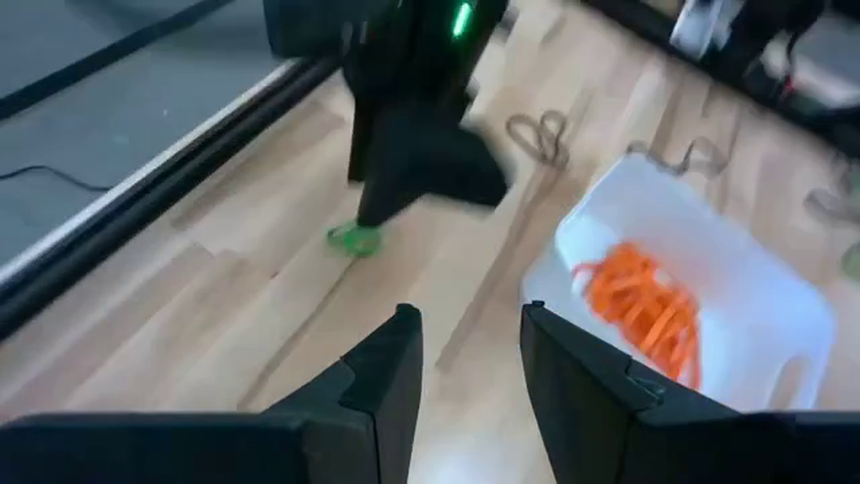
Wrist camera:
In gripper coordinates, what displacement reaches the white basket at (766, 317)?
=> It's 0.260 metres to the right, 0.119 metres down and 0.214 metres forward in the gripper's frame.
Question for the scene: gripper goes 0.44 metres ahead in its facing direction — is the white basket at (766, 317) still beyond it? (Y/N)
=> N.
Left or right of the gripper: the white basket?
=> Right, as far as I can tell.
